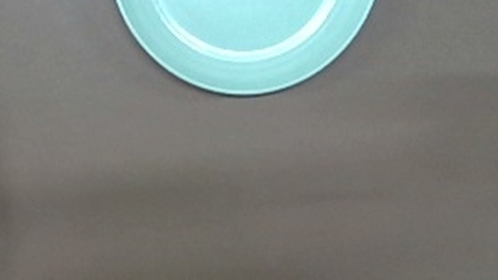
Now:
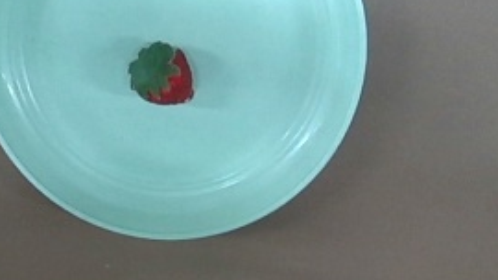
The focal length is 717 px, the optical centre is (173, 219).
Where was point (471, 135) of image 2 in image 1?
out of view
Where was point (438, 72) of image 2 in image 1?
out of view
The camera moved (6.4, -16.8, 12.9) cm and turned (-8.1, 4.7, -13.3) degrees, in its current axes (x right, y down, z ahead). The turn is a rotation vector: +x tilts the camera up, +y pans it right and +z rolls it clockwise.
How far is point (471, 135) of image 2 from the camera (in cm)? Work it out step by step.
Match in image 1: out of view, so can't triangulate
Depth: about 39.7 cm
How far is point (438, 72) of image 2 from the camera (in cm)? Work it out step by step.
Match in image 1: out of view, so can't triangulate
Depth: about 38.3 cm
